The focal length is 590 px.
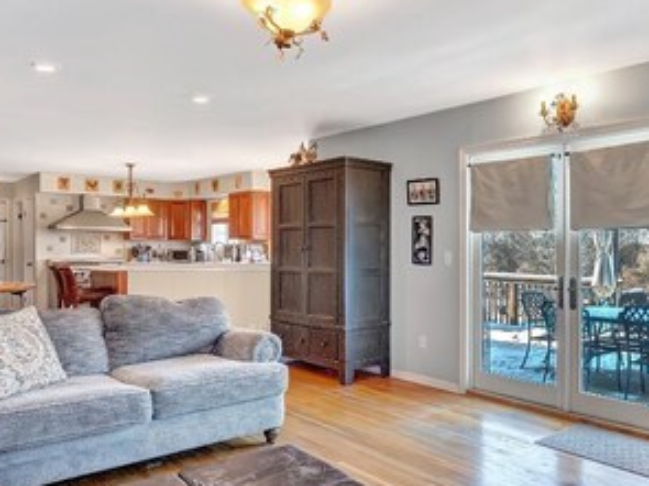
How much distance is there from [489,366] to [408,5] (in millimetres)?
3098

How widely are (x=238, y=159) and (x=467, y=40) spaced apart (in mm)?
5489

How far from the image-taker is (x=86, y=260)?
1034 cm

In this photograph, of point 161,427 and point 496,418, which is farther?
point 496,418

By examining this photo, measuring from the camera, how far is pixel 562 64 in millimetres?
3788

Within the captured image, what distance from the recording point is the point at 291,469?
6.97ft

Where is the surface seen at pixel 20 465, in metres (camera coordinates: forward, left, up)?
(3.08, 1.46, -1.10)

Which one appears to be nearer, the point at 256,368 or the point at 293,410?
the point at 256,368

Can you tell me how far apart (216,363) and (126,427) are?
71cm

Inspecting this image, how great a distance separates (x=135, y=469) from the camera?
3.55 metres

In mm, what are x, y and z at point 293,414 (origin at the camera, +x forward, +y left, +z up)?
(4509, 204, -1311)

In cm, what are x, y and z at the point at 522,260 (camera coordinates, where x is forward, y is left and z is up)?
(460, -163, -15)

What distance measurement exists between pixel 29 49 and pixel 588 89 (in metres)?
3.71

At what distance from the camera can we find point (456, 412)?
442 cm

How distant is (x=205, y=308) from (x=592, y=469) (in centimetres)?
280

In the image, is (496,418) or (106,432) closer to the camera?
(106,432)

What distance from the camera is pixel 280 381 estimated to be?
12.8ft

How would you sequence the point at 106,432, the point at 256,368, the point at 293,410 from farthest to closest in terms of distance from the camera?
the point at 293,410 > the point at 256,368 > the point at 106,432

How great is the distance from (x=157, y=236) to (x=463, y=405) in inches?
320

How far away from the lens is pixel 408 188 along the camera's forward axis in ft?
18.2

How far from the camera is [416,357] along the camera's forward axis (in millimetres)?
5466

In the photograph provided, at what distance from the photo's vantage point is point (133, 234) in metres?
11.2

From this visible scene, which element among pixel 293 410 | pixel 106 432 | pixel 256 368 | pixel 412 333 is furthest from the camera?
pixel 412 333
